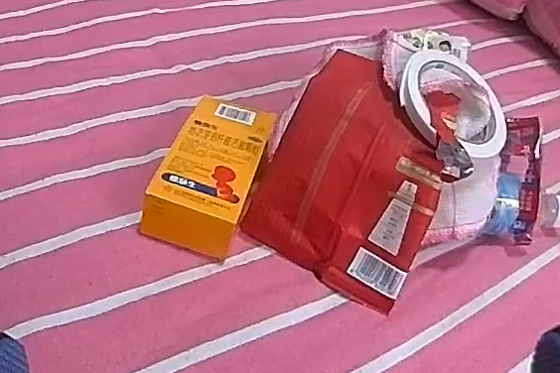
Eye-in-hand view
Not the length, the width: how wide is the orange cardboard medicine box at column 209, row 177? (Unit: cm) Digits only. 7.3
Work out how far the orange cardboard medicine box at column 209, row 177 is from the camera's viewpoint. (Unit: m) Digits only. 0.471
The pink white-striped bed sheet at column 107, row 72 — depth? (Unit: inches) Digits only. 25.0
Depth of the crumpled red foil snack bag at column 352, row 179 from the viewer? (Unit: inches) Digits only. 17.7
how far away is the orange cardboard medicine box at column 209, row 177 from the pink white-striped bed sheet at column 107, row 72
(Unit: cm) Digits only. 23.5
